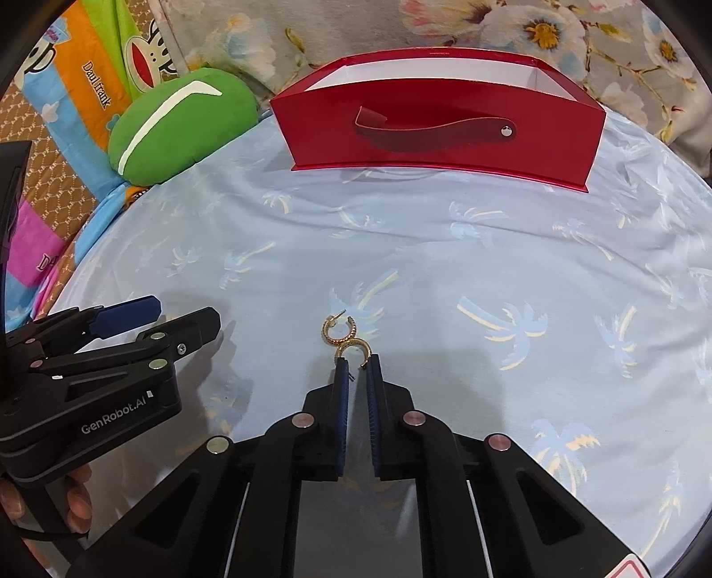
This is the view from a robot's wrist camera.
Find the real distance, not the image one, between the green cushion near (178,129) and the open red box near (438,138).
About 20.0 in apart.
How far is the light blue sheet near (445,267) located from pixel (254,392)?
My estimate is 5.1 in.
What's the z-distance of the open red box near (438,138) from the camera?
Depth: 7.7 in.
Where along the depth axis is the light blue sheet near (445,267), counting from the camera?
Estimated at 6.3 in.
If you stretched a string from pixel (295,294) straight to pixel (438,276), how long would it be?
About 3.4 in apart.
